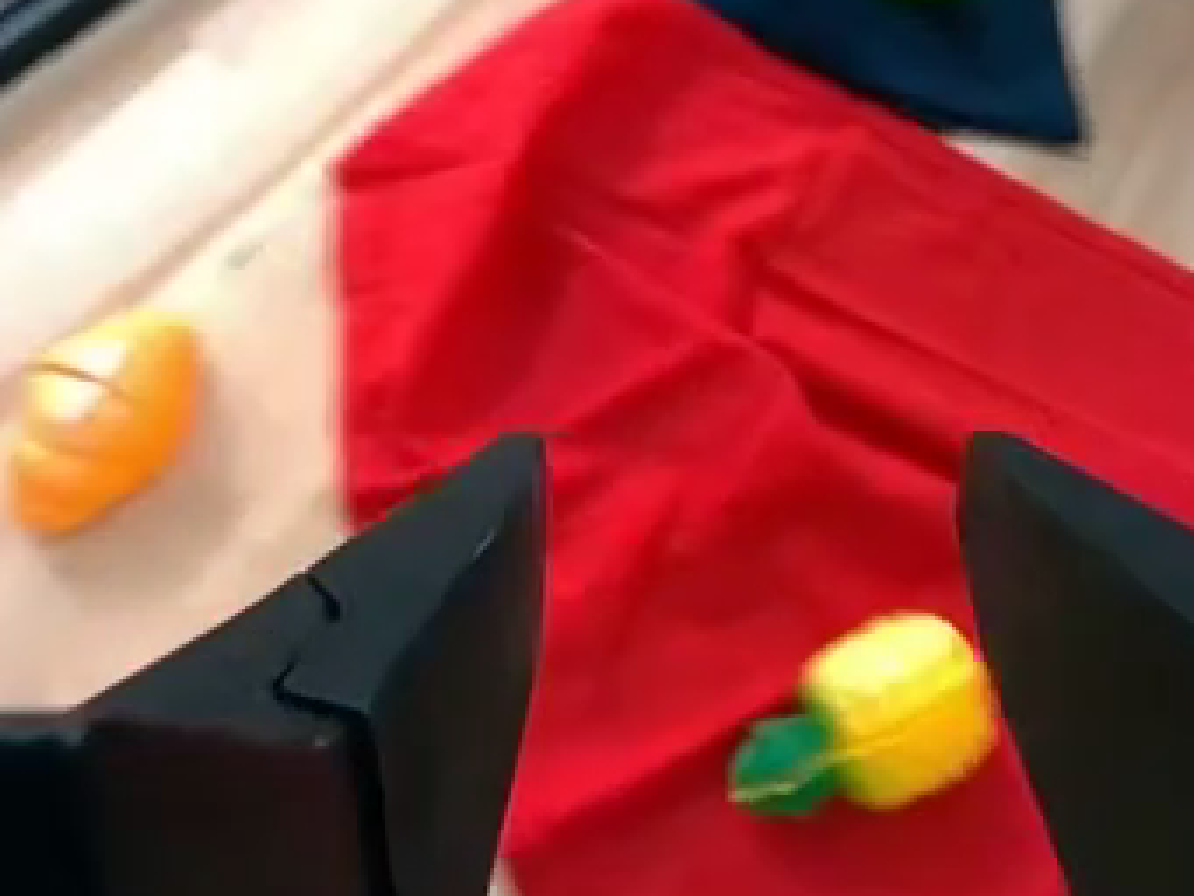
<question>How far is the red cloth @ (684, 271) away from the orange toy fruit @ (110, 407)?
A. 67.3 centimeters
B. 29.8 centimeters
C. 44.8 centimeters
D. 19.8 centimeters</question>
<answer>D</answer>
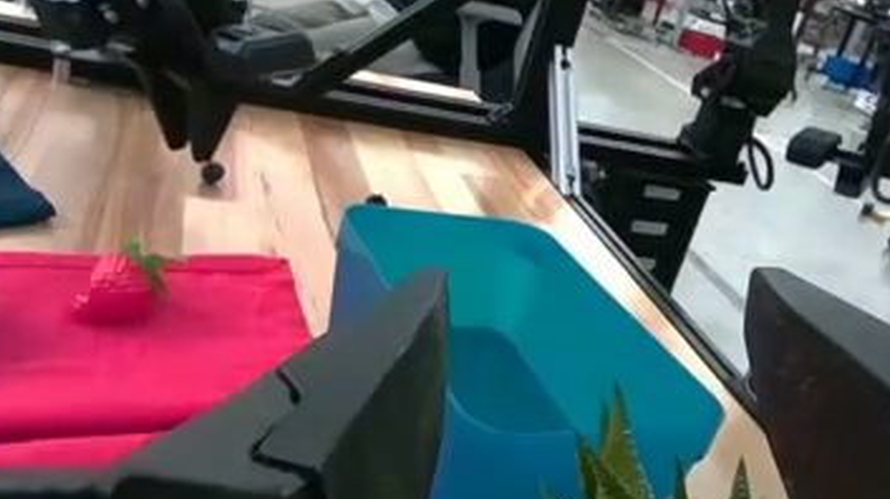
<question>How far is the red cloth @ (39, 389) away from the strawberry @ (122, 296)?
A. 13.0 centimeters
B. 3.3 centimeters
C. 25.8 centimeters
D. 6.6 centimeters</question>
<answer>D</answer>
